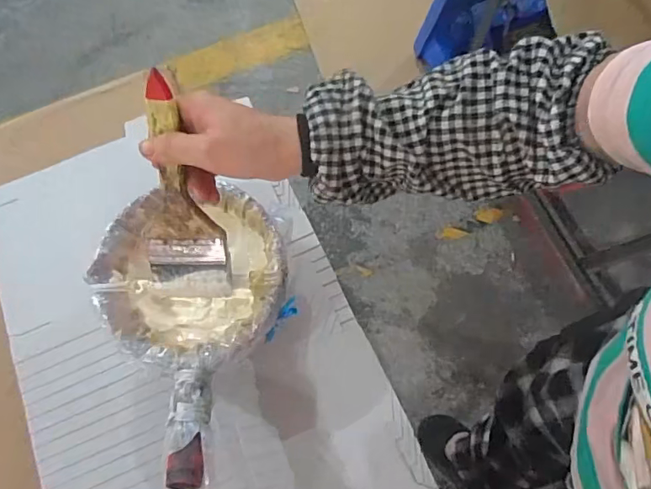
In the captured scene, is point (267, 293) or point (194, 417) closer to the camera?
point (194, 417)

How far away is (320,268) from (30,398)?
0.348 meters

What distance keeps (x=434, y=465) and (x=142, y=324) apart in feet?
2.734

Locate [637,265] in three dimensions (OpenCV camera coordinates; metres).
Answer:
(0.670, 0.047, 1.068)

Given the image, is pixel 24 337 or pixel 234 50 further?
pixel 234 50

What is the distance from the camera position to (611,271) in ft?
3.556

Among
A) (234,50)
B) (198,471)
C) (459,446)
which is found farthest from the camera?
(234,50)

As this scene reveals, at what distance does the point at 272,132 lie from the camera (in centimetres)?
37.2

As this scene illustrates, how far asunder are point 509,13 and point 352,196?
1308mm

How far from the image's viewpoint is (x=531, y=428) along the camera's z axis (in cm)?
67.2

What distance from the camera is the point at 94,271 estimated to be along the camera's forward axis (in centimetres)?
48.1

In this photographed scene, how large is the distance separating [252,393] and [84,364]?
19.3 centimetres

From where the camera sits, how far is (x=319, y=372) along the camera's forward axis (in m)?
0.540

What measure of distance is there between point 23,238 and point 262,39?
1145 millimetres

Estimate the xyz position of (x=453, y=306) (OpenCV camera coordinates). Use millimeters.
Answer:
(322, 159, 1243)

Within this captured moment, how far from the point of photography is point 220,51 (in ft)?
4.900

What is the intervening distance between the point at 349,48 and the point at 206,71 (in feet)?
2.012

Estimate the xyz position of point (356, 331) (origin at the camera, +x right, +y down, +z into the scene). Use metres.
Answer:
(0.035, 0.100, 0.561)

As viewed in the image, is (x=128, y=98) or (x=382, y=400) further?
(x=128, y=98)

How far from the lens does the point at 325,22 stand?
1791 mm

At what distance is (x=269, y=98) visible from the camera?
1496 millimetres

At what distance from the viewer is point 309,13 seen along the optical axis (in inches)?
69.61

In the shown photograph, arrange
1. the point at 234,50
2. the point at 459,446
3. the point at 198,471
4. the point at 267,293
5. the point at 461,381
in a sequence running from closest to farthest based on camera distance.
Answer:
1. the point at 198,471
2. the point at 267,293
3. the point at 459,446
4. the point at 461,381
5. the point at 234,50
